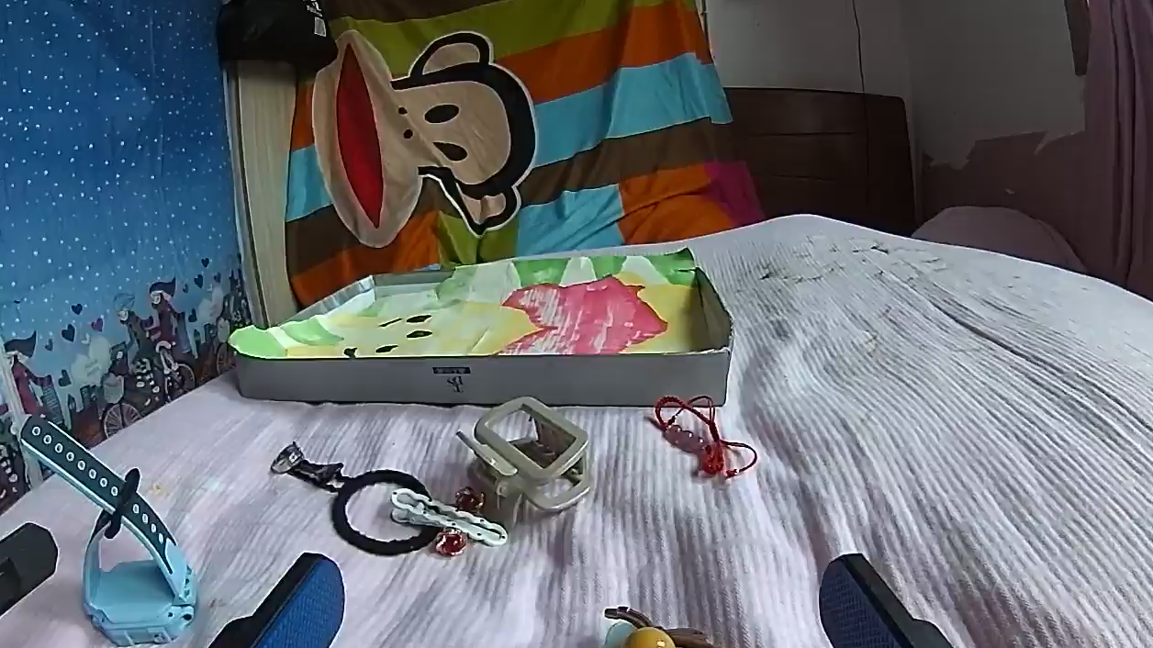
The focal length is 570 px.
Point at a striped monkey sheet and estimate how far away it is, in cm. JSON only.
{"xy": [499, 82], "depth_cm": 151.6}
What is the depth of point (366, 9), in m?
1.382
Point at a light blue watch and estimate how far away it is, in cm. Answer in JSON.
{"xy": [137, 569], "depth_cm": 18.9}
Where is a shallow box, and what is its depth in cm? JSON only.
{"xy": [480, 375], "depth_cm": 33.0}
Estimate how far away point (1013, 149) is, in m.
0.981
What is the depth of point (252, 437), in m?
0.311
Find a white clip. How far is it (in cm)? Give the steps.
Pixel: (415, 512)
Opposite edges: (391, 502), (507, 541)
Size in the image = √((507 − 391)² + (541 − 502)²) = 122 px
Real size ≈ 5.8 cm
Distance from the camera = focal length × real size / size in the image = 570 × 5.8 / 122 = 27.1 cm
